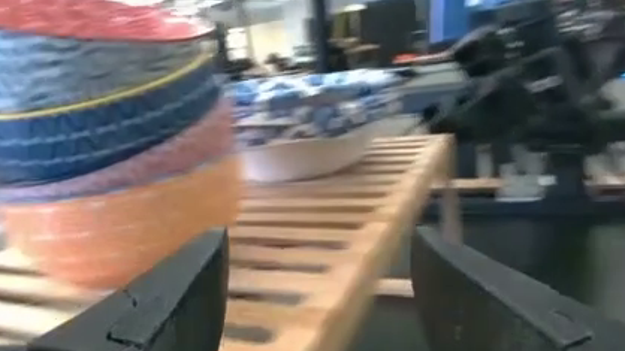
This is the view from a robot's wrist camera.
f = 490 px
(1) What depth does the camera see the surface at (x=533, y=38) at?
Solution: 56.1 cm
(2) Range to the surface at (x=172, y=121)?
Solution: 19.2 cm
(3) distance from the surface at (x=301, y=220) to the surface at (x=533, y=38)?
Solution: 41.0 cm
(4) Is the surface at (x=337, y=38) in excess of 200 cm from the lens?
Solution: No
